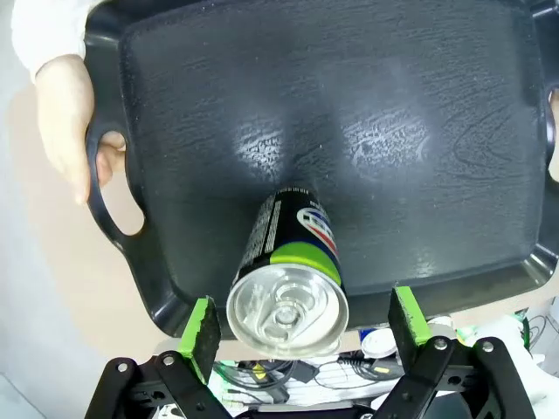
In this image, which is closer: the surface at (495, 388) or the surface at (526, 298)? Looking at the surface at (495, 388) and the surface at (526, 298), what sits nearer the lens is the surface at (495, 388).
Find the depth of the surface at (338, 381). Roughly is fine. The estimated depth of the surface at (338, 381) from the camera is 775 millimetres.
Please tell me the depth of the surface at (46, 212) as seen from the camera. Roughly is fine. The camera's distance to the surface at (46, 212) comes out to 490 millimetres.
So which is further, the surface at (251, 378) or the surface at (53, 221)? Between the surface at (251, 378) and the surface at (53, 221), the greater distance from the camera belongs to the surface at (251, 378).
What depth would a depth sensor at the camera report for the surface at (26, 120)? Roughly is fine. The camera's distance to the surface at (26, 120) comes out to 428 millimetres.
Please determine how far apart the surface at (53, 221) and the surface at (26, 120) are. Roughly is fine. The surface at (53, 221) and the surface at (26, 120) sit about 198 millimetres from each other.
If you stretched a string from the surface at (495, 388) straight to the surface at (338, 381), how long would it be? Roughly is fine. Measured point to point, the surface at (495, 388) and the surface at (338, 381) are 822 millimetres apart.
